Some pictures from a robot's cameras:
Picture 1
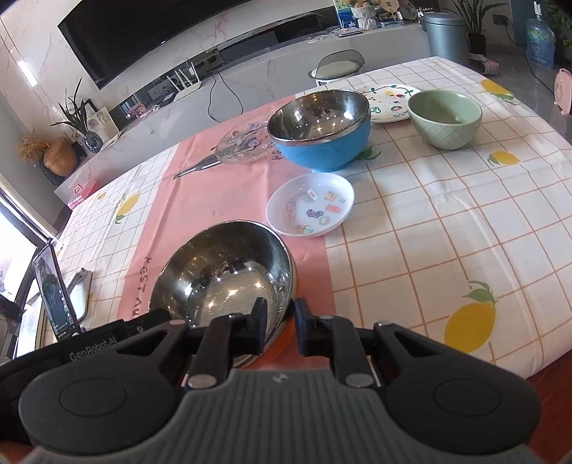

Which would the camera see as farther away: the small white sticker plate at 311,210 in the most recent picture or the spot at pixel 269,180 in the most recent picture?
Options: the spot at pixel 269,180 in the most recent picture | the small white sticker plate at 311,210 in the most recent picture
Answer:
the spot at pixel 269,180 in the most recent picture
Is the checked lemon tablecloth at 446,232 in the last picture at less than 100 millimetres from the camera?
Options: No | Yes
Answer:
No
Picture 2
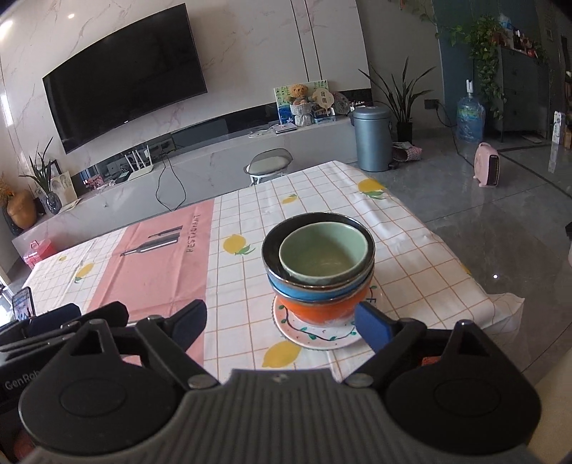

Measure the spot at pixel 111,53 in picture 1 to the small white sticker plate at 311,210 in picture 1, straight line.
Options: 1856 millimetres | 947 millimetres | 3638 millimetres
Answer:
1856 millimetres
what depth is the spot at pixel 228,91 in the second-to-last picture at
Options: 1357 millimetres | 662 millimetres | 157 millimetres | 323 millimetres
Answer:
1357 millimetres
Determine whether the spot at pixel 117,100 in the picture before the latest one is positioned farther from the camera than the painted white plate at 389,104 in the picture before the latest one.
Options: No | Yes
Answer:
Yes
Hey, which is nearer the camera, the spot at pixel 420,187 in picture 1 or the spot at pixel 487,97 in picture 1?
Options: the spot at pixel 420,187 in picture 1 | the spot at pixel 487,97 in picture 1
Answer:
the spot at pixel 420,187 in picture 1
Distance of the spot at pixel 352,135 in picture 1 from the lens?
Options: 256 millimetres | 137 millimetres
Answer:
256 millimetres
